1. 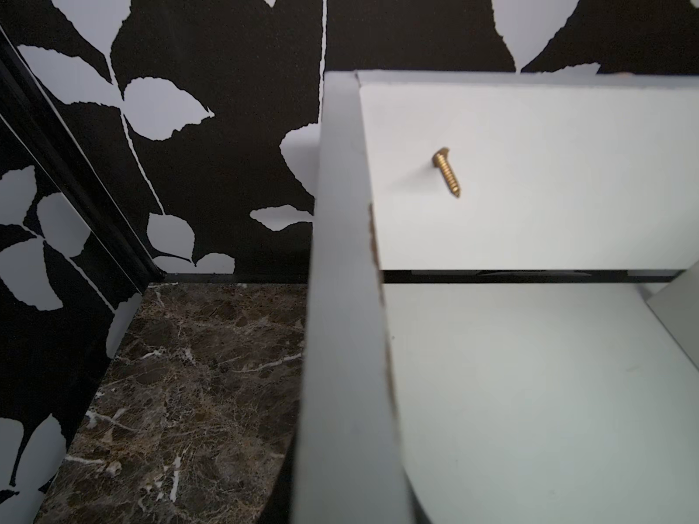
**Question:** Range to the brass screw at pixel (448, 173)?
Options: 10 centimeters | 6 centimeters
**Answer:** 10 centimeters

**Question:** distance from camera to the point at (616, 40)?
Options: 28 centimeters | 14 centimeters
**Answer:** 28 centimeters

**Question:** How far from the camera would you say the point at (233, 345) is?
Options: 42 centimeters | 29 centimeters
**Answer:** 42 centimeters

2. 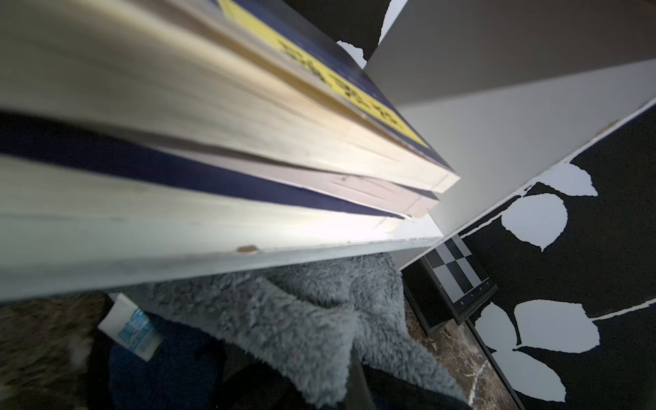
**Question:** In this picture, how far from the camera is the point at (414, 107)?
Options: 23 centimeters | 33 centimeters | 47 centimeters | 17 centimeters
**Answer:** 17 centimeters

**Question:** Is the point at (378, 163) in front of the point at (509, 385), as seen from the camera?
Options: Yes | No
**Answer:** Yes

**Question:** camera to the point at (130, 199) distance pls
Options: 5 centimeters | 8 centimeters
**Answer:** 5 centimeters

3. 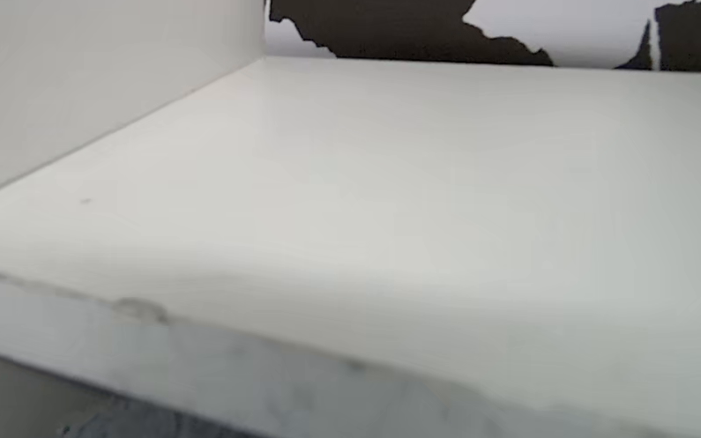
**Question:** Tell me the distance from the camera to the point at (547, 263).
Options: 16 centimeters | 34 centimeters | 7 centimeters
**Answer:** 7 centimeters

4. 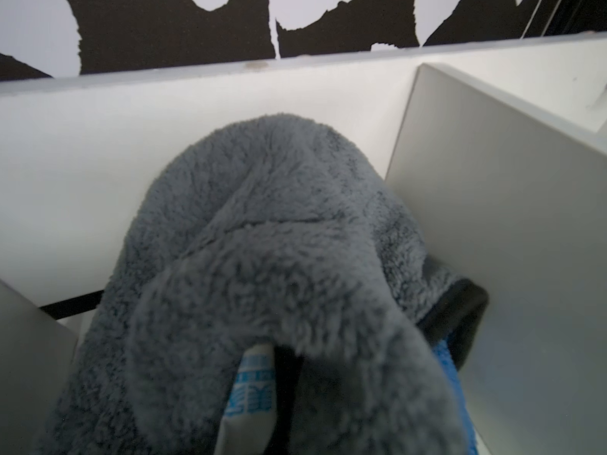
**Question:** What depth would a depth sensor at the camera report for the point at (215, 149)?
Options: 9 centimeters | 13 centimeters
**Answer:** 9 centimeters

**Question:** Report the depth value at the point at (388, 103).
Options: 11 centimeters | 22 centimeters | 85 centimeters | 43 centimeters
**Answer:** 11 centimeters

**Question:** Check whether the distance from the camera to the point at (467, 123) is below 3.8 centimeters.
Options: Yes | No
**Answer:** No

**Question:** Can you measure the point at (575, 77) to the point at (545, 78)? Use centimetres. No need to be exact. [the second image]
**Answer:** 1 centimeter

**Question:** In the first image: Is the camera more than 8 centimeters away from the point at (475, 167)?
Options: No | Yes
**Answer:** Yes

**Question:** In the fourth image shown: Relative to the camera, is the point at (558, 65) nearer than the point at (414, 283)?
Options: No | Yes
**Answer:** No

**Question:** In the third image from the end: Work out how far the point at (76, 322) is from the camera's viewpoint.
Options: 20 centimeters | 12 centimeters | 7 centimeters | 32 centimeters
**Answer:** 12 centimeters

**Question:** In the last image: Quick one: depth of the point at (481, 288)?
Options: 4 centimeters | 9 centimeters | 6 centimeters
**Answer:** 9 centimeters

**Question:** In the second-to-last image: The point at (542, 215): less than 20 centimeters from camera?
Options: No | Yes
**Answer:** Yes

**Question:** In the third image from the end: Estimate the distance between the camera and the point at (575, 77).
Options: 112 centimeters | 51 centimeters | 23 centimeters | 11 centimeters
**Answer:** 11 centimeters

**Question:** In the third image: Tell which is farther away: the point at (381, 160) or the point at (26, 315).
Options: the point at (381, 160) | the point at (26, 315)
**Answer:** the point at (381, 160)

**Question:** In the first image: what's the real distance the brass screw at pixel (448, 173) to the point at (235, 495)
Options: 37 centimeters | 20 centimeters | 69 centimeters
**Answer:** 37 centimeters

